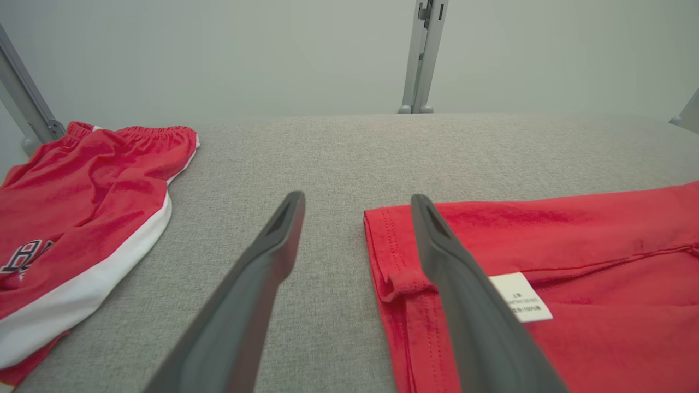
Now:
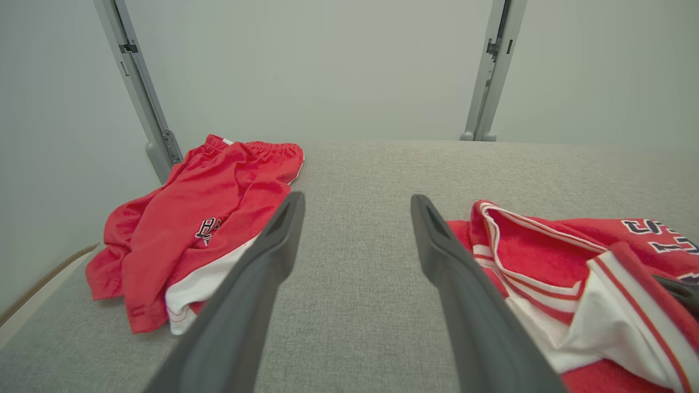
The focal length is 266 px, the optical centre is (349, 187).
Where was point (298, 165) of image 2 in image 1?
[187, 154]
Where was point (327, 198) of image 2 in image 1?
[221, 194]
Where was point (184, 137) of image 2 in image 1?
hidden
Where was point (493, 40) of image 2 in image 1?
[424, 5]
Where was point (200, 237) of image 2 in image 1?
[11, 271]
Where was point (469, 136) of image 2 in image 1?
[407, 110]
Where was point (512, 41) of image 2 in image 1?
[443, 6]
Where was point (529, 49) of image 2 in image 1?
[460, 15]
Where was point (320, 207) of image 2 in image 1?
[211, 206]
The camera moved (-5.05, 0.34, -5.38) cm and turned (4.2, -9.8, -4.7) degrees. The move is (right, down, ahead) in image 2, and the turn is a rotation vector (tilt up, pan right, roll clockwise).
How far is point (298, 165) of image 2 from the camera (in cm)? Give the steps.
Match in image 1: (187, 154)
Lens distortion: small
Without the rotation = (187, 154) rotated by (-4.2, 9.8, 4.7) degrees = (247, 165)
Parallax in x = 247 − 298 = -51 px
Pixels from centre = 247 − 349 = -102 px
Depth = (focal length × move right − pixels from centre × move ahead) / parallax = (266 × (-5.05) − (-102) × (-5.38)) / (-51) = (-1343.3 − 548.76) / (-51) = -1892.06 / (-51) = 37.1 cm
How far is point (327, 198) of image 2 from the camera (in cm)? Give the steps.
Match in image 1: (221, 194)
Lens distortion: small
Without the rotation = (221, 194) rotated by (-4.2, 9.8, 4.7) degrees = (272, 204)
Parallax in x = 272 − 327 = -55 px
Pixels from centre = 272 − 349 = -77 px
Depth = (focal length × move right − pixels from centre × move ahead) / parallax = (266 × (-5.05) − (-77) × (-5.38)) / (-55) = (-1343.3 − 414.26) / (-55) = -1757.56 / (-55) = 32.0 cm
